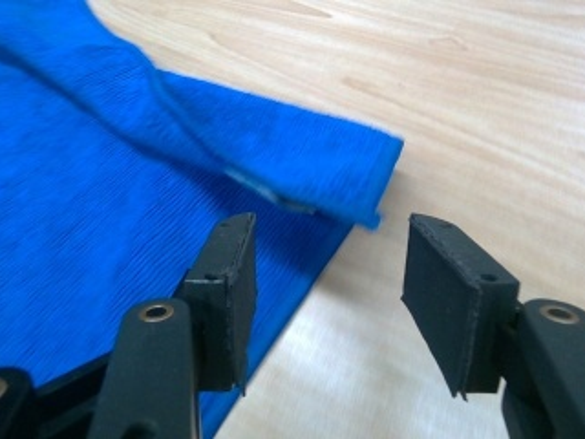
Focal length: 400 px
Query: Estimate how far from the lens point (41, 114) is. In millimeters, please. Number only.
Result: 204
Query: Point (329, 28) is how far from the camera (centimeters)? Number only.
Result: 23.9
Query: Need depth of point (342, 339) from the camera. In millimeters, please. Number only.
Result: 136
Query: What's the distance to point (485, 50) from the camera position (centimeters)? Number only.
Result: 22.1
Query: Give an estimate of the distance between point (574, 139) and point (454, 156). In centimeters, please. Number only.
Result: 5.8
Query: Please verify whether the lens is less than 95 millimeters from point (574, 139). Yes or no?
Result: No
